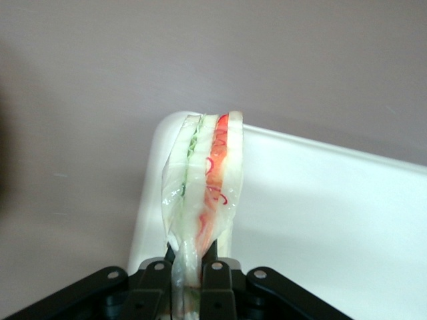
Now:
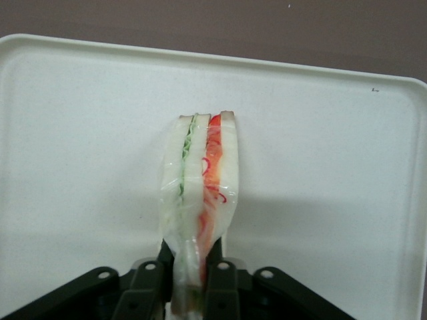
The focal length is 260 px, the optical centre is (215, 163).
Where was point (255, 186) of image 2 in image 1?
[346, 245]
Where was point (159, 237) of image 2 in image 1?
hidden
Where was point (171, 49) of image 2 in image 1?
[301, 134]
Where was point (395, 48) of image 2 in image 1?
out of view
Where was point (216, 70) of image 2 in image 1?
[333, 155]
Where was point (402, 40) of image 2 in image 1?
out of view
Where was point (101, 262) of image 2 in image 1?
hidden
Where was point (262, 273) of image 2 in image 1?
on the gripper
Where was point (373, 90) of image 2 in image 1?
out of view
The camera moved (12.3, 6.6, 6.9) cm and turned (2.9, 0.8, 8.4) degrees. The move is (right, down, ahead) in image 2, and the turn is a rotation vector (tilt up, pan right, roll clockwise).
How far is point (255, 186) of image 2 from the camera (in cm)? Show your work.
Same point in image 1: (346, 245)
Lens distortion: small
Corrected for the turn = (346, 245) rotated by (-2.9, -0.8, -8.4) degrees = (355, 239)
Shift in x = 355 - 255 = 100 px
Pixels from centre = 355 - 215 = 140 px
Depth = (focal length * move right - pixels from centre * move ahead) / shift = (260 * 12.3 - 140 * 6.9) / 100 = (3198 - 966) / 100 = 2232 / 100 = 22.3 cm
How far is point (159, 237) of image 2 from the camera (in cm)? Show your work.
Same point in image 1: hidden, so can't triangulate
Depth ~ 21.7 cm
